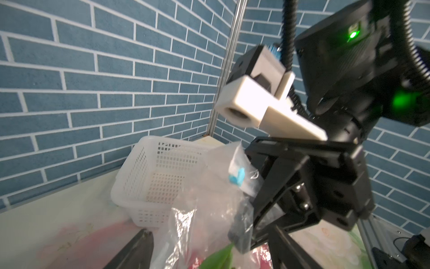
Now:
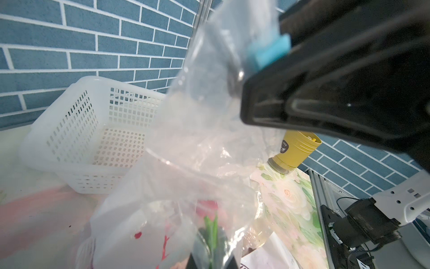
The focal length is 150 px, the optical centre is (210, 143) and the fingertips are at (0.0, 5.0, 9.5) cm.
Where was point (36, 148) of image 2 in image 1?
[118, 192]
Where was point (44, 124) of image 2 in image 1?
[122, 175]
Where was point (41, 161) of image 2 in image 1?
[122, 200]
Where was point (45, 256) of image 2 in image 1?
out of view
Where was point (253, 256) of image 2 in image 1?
out of view
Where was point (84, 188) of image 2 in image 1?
[141, 222]
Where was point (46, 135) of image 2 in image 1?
[123, 182]
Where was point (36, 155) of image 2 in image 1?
[119, 196]
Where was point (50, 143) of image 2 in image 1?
[124, 188]
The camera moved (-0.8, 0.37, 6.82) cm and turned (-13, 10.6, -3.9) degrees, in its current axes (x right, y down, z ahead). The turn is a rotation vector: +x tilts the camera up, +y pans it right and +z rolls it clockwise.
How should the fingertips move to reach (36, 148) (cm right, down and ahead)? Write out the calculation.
In image 1: (118, 192)
Lens distortion: small
With the camera's turn undone = (118, 192) rotated by (13, -10.6, 3.9) degrees = (78, 153)
Disparity in x = 78 - 36 = 42 px
Pixels from centre = 78 - 210 = -132 px
Depth = (focal length × move right - pixels from centre × move ahead) / disparity = (150 × (-0.8) - (-132) × 6.82) / 42 = (-120 - (-900.24)) / 42 = 780.24 / 42 = 18.6 cm
Right of the camera = (x - centre x) × depth / focal length = (36 - 210) × 18.6 / 150 = -21.6 cm
Down from the camera = (y - centre y) × depth / focal length = (148 - 143) × 18.6 / 150 = 0.6 cm
Offset = (right, down, depth) - fingertips = (-21.6, 0.6, 18.6) - (0.0, 5.0, 9.5) = (-21.6, -4.4, 9.1) cm
If I closed now, would that point be between the fingertips? no
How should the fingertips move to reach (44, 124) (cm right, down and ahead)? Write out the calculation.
In image 1: (122, 175)
Lens distortion: small
With the camera's turn undone = (122, 175) rotated by (13, -10.6, 3.9) degrees = (81, 135)
Disparity in x = 81 - 44 = 37 px
Pixels from centre = 81 - 210 = -129 px
Depth = (focal length × move right - pixels from centre × move ahead) / disparity = (150 × (-0.8) - (-129) × 6.82) / 37 = (-120 - (-879.78)) / 37 = 759.78 / 37 = 20.5 cm
Right of the camera = (x - centre x) × depth / focal length = (44 - 210) × 20.5 / 150 = -22.7 cm
Down from the camera = (y - centre y) × depth / focal length = (124 - 143) × 20.5 / 150 = -2.6 cm
Offset = (right, down, depth) - fingertips = (-22.7, -2.6, 20.5) - (0.0, 5.0, 9.5) = (-22.7, -7.6, 11.0) cm
If I closed now, would that point be between the fingertips? no
